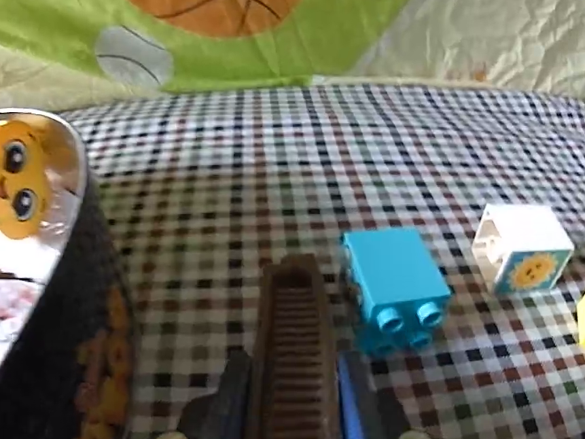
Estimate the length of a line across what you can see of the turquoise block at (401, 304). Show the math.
Physical span: about 4.9 cm
Edges: (391, 228), (407, 349)
Apparent span = sqrt((407 - 391)^2 + (349 - 228)^2) = 122 px
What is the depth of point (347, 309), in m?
0.17
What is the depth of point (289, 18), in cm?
29.0
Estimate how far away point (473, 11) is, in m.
0.30
